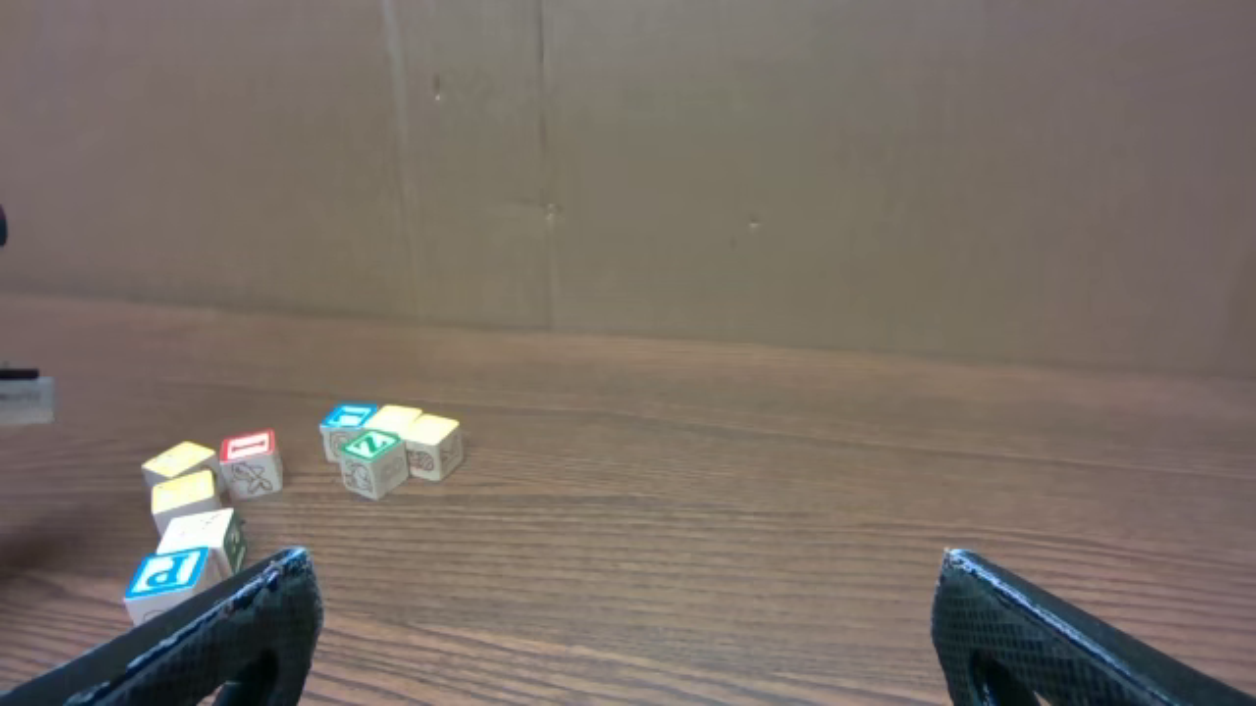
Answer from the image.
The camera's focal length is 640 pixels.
**If I put my fingers on the left side of the small wooden block @ (434, 434), from the camera's view, are they between the small wooden block @ (434, 434) and the yellow block @ (189, 489)?**
yes

**If the small wooden block @ (434, 434) were nudged slightly to the left in the image, would the gap between it and the yellow block @ (189, 489) in the photo shrink?**
yes

